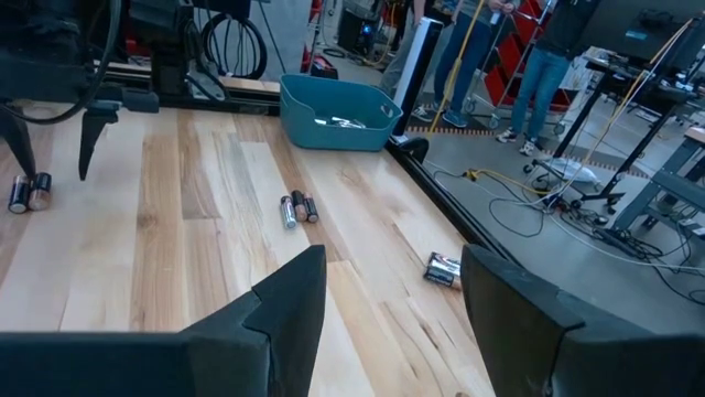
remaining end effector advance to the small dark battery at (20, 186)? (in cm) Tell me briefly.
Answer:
23.0 centimetres in the pointing direction.
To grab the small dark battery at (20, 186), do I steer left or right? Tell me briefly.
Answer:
Left.
